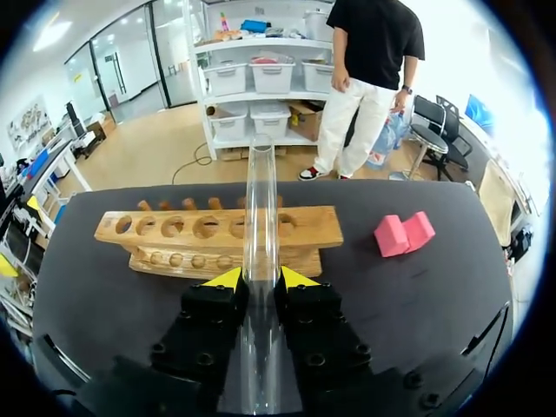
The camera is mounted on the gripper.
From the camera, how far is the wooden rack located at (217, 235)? 5.2 inches
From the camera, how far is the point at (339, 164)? 52.0 inches
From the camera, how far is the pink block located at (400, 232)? 7.0 inches
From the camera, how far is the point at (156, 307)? 6.4 inches
